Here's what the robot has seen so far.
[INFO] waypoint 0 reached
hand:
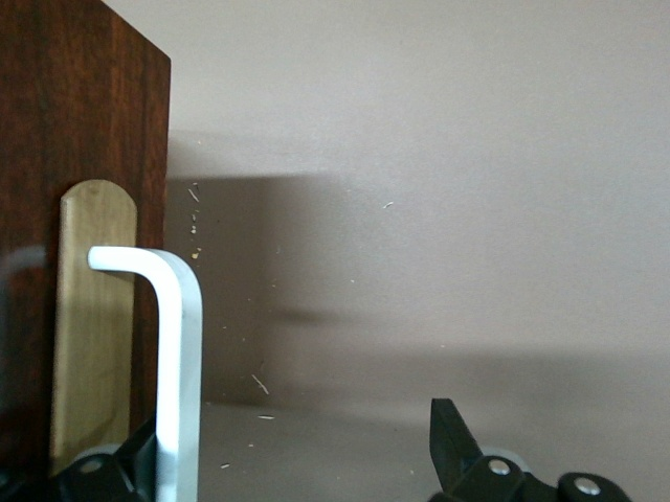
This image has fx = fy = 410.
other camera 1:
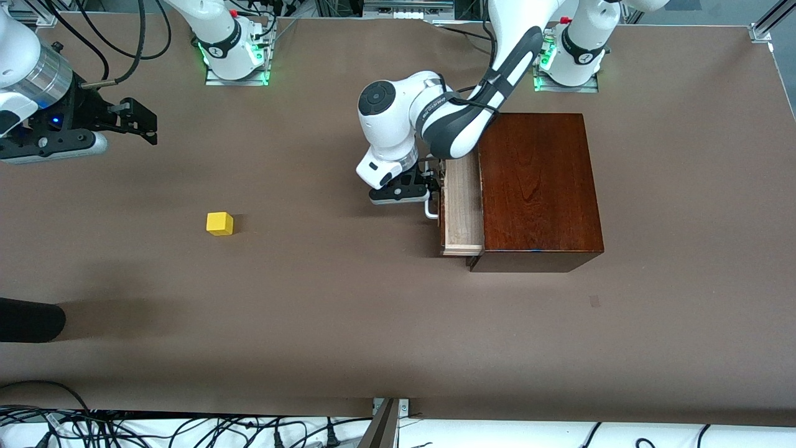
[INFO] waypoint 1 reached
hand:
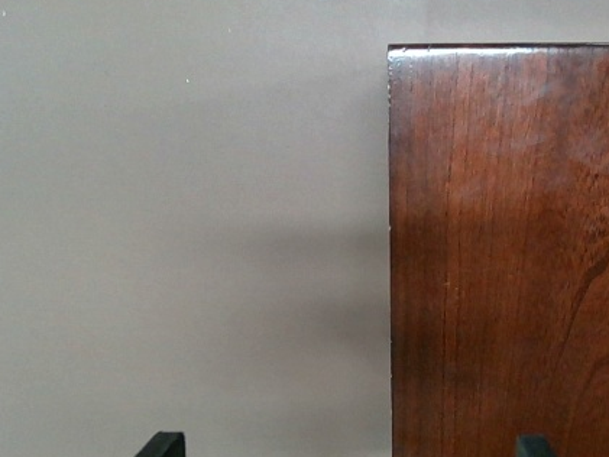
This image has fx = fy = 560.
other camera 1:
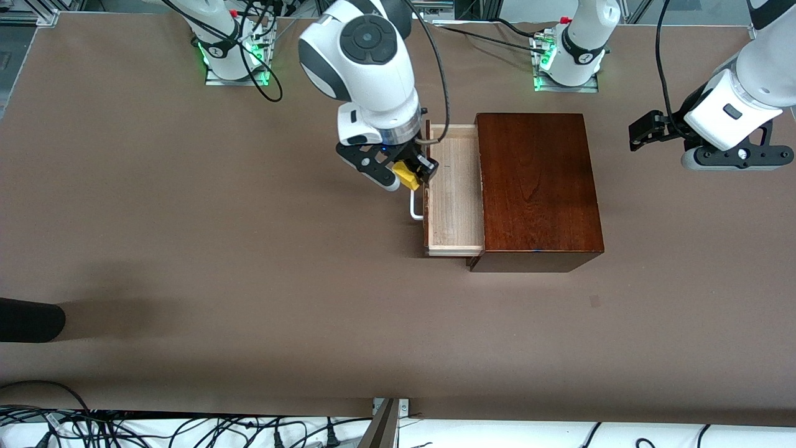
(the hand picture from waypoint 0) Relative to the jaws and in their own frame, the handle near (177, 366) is 37 mm left, 33 mm up and 43 mm back.
